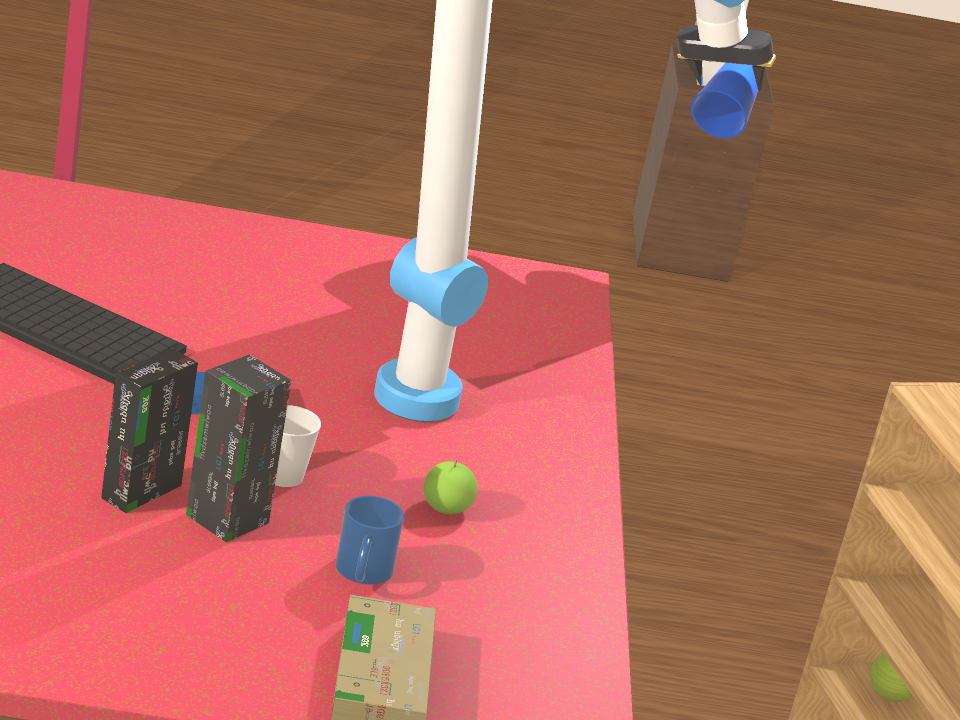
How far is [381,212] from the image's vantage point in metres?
5.142

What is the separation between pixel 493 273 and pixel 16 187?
2.278 ft

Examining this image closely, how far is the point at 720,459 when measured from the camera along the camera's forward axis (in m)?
4.445

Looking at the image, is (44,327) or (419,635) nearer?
(419,635)

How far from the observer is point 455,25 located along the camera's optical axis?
2.626 metres

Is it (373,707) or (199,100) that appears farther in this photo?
(199,100)

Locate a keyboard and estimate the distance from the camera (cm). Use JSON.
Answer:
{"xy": [74, 326], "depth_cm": 291.8}

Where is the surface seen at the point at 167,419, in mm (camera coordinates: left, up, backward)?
(354, -67, -2590)

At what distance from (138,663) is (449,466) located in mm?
498

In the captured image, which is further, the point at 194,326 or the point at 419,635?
the point at 194,326

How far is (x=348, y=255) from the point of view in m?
3.268

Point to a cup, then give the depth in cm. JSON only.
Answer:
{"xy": [726, 101], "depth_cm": 318.3}

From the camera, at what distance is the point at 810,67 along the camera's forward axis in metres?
6.462

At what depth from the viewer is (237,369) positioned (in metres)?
2.542

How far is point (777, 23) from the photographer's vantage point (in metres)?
6.740

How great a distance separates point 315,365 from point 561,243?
224.5 cm

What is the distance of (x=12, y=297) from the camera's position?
2955 mm

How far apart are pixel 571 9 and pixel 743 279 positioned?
1622 millimetres

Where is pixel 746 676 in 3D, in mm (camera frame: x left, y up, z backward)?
(-447, -530, -3828)
